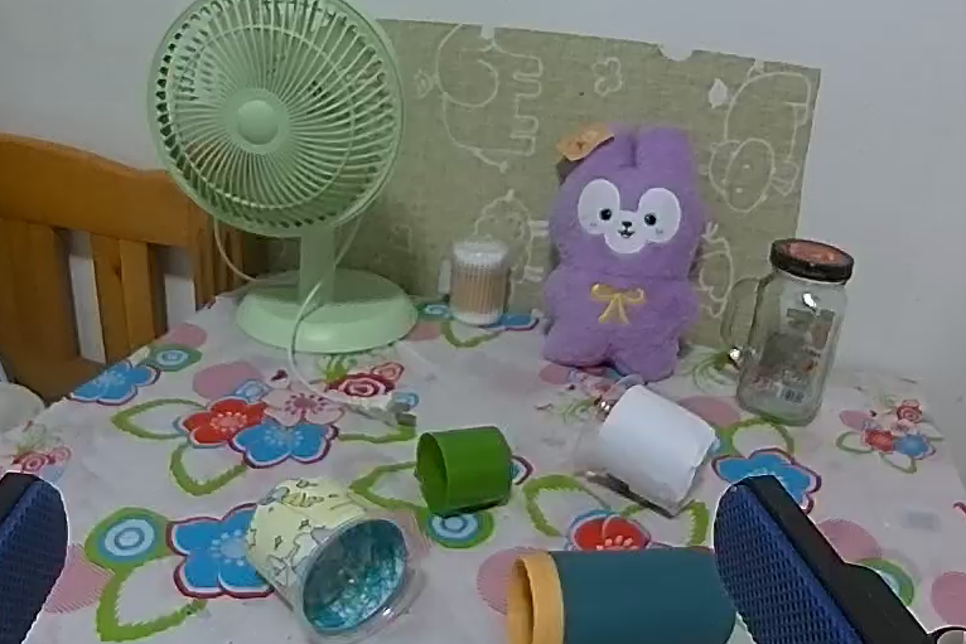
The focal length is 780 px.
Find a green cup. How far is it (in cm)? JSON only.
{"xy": [462, 469], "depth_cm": 45.9}
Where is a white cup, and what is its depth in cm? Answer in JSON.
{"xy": [650, 441], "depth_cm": 46.4}
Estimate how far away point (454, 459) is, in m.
0.460
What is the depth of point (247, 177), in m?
0.614
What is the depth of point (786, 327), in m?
0.565
